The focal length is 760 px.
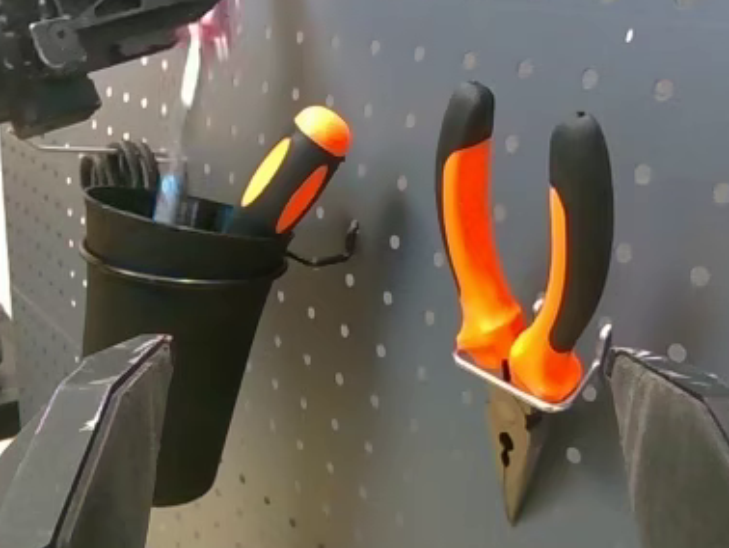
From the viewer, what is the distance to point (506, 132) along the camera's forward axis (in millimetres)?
271

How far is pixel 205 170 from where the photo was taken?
418 millimetres

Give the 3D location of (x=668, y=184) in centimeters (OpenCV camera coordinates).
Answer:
(8.9, -2.6, 23.2)

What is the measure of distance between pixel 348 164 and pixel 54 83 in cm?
12.1

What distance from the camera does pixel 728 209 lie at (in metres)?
0.22

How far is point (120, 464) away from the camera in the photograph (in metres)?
0.10

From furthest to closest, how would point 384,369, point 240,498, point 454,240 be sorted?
point 240,498
point 384,369
point 454,240

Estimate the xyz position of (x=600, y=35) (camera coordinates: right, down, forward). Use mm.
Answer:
(72, -73, 243)

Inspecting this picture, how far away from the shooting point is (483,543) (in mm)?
303

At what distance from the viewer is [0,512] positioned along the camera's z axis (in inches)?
3.09

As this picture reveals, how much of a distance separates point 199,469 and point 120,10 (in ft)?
0.61

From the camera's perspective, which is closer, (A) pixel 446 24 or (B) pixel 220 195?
(A) pixel 446 24

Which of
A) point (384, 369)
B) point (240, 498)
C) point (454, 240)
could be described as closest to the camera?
point (454, 240)

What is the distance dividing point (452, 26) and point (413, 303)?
0.350 ft

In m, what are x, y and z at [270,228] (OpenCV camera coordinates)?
(-0.036, -0.017, 0.290)

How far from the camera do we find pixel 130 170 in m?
0.42

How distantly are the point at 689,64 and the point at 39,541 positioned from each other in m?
0.21

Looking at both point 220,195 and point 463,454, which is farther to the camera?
point 220,195

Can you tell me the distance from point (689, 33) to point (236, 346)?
0.617 ft

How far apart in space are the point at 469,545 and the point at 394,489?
0.147 feet

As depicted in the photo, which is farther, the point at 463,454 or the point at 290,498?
the point at 290,498

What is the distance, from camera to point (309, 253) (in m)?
0.36

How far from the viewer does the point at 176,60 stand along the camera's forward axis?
425 mm
